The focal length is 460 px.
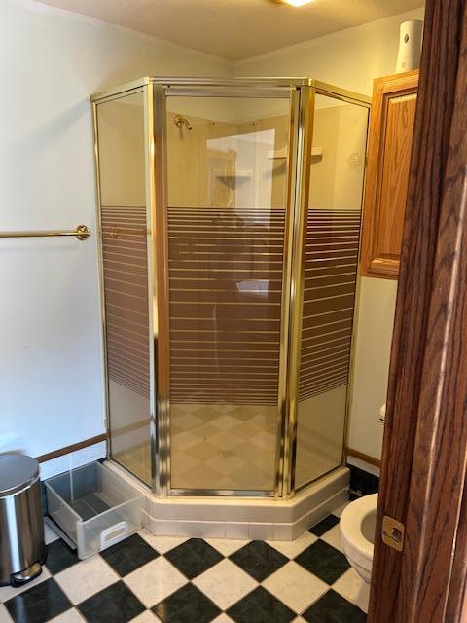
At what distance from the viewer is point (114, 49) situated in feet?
7.56

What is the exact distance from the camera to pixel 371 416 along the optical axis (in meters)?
2.45

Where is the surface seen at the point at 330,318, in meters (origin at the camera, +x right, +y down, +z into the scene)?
(0.49, 0.04, 2.32)

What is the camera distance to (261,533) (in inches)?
88.2

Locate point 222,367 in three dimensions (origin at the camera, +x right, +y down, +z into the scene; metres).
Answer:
(-0.05, 0.27, 2.24)

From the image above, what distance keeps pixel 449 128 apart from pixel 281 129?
1.52 metres

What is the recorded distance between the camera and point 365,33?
222cm

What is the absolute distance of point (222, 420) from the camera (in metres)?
2.32

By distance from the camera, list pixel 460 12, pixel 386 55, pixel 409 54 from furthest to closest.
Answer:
1. pixel 386 55
2. pixel 409 54
3. pixel 460 12

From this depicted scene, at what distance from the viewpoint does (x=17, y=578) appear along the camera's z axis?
194 centimetres

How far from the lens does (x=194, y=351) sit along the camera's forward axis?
2.21m

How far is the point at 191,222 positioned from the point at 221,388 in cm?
82

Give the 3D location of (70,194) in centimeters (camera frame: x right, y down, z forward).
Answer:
(-80, -58, 227)

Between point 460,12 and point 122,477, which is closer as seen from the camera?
point 460,12

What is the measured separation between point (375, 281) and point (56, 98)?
1.77m

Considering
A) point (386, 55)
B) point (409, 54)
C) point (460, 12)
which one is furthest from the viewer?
point (386, 55)

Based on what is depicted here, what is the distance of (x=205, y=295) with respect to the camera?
217 cm

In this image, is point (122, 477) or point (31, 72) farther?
point (122, 477)

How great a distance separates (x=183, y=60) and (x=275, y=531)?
2.57 meters

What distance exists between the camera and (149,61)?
2.47 meters

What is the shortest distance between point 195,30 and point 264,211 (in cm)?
106

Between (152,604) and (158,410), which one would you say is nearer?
(152,604)

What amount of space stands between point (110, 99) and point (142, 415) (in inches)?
60.8
